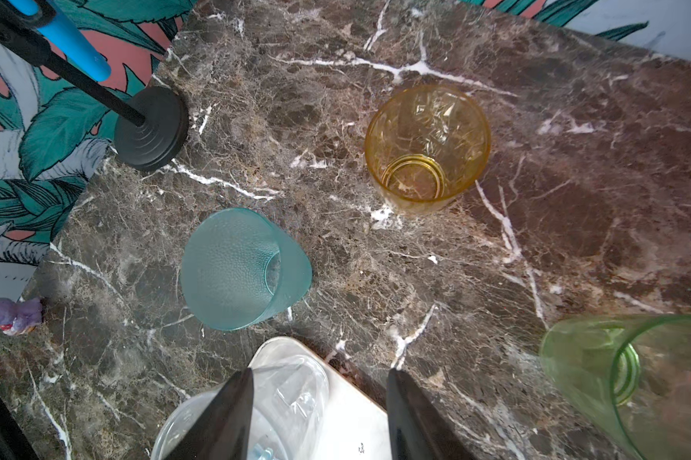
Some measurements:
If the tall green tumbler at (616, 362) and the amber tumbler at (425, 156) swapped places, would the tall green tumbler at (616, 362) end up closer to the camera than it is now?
No.
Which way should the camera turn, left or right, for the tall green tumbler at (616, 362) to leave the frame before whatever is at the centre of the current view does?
Left.
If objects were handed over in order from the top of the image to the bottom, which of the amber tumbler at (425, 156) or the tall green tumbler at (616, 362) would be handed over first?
The amber tumbler.
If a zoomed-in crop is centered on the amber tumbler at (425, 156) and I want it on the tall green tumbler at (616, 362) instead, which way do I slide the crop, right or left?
Right.
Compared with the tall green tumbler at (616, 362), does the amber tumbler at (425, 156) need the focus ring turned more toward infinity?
Yes.
